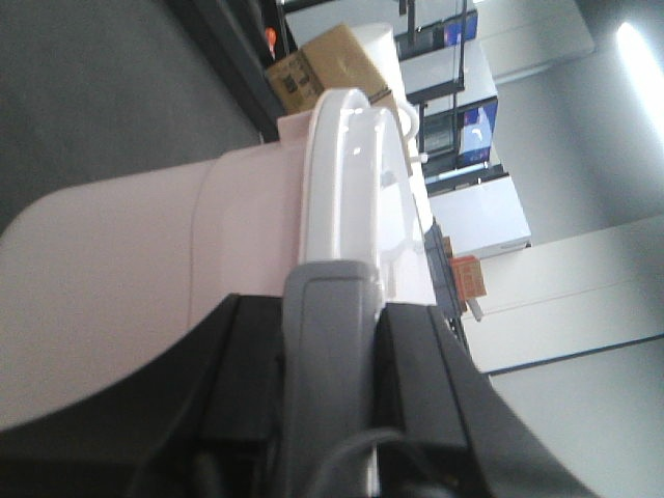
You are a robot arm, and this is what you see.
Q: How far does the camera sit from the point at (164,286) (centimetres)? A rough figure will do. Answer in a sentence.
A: Its depth is about 16 cm.
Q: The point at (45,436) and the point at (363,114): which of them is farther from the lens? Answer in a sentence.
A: The point at (363,114) is further away.
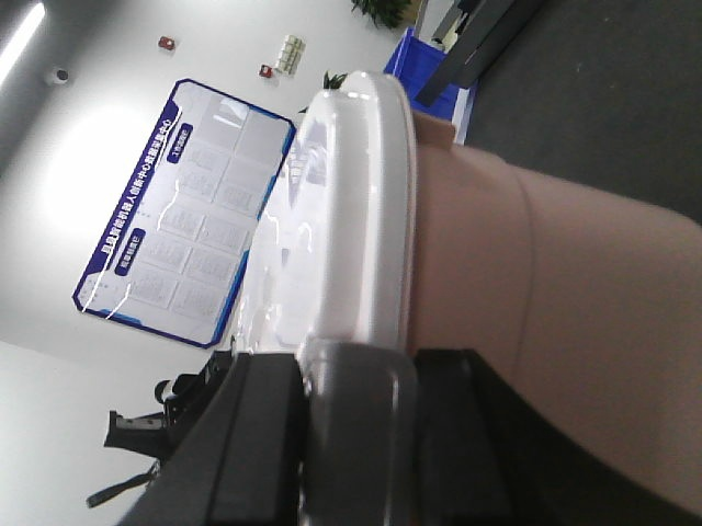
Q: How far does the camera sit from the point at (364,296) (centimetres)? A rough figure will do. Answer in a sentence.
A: Its depth is about 10 cm.
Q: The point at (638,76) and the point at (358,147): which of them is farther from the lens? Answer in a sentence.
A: The point at (638,76) is further away.
